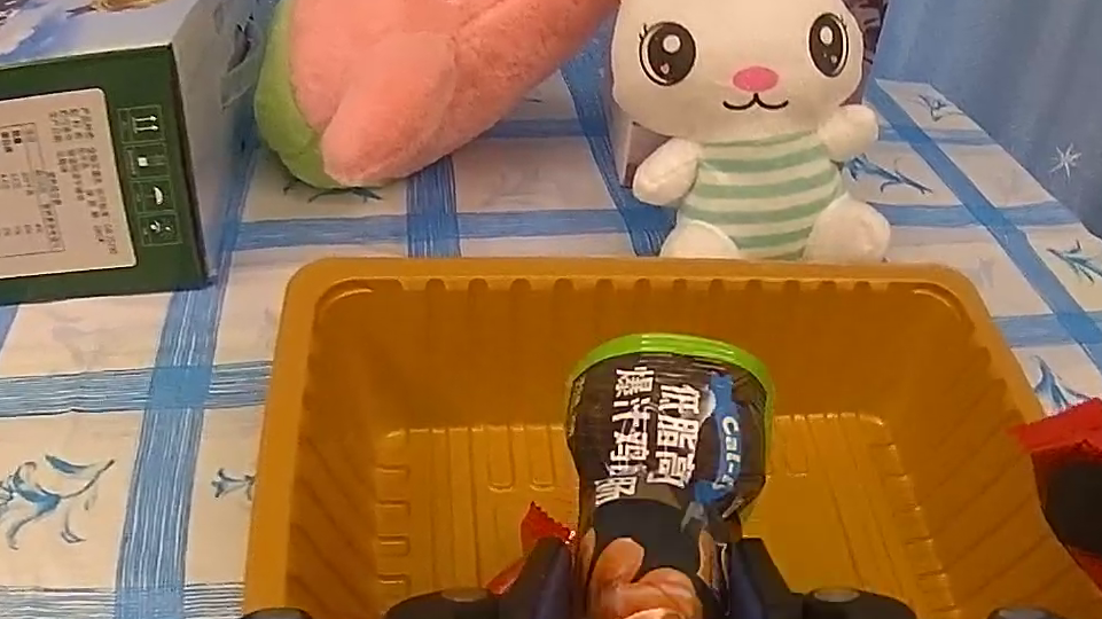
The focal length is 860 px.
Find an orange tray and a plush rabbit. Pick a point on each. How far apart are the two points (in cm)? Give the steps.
Orange tray: pixel (419, 383), depth ≈ 32.0 cm
Plush rabbit: pixel (736, 62), depth ≈ 36.8 cm
Gap across the image ≈ 19.0 cm
Depth gap = 36.8 - 32.0 = 4.8 cm
Distance = sqrt(gap across the image^2 + depth gap^2) = sqrt(19.0^2 + 4.8^2) = 19.6 cm
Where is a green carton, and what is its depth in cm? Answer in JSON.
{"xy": [48, 134], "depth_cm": 29.9}
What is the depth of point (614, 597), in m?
0.137
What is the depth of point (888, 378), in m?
0.363
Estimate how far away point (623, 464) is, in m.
0.167
